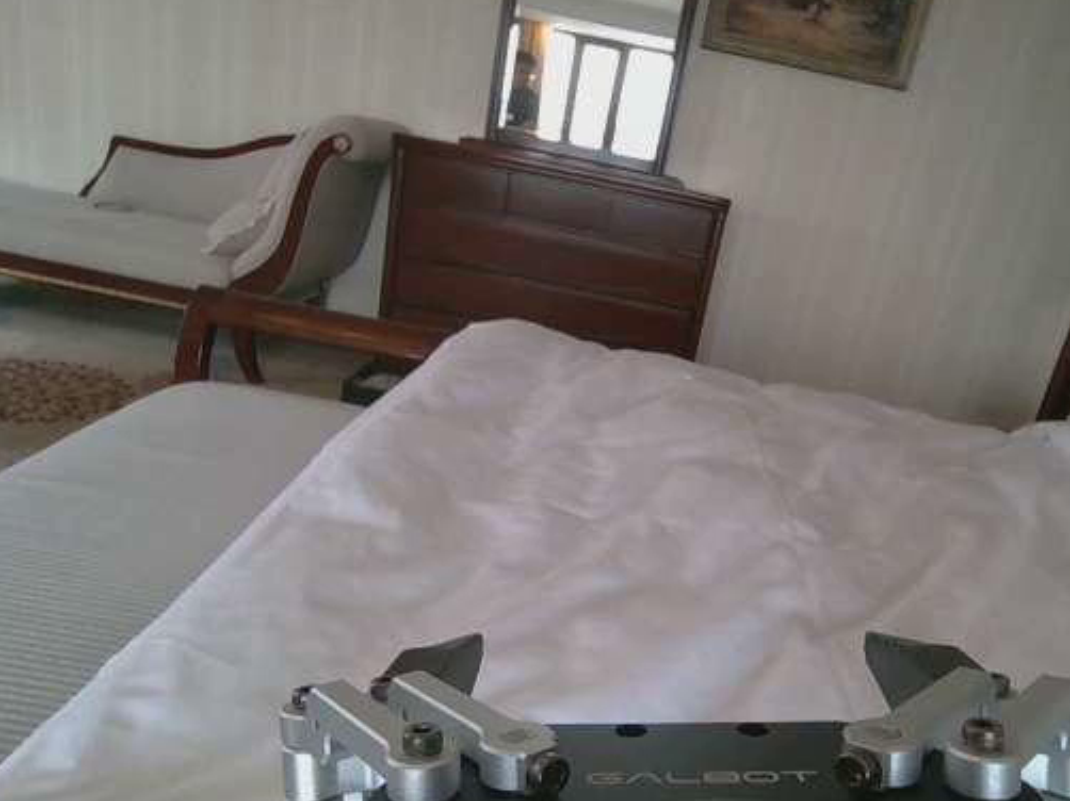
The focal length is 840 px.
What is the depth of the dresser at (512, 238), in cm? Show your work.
Actual size: about 114.3 cm
Endpoints: (389, 223), (715, 263)
Size in pixels = sqrt((715 - 389)^2 + (263 - 223)^2) = 328 px
Distance from the camera = focal length * actual size / size in pixels = 840 * 114.3 / 328 = 292.7 cm
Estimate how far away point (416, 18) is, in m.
3.123
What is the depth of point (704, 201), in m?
2.895
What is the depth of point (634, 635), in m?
0.631
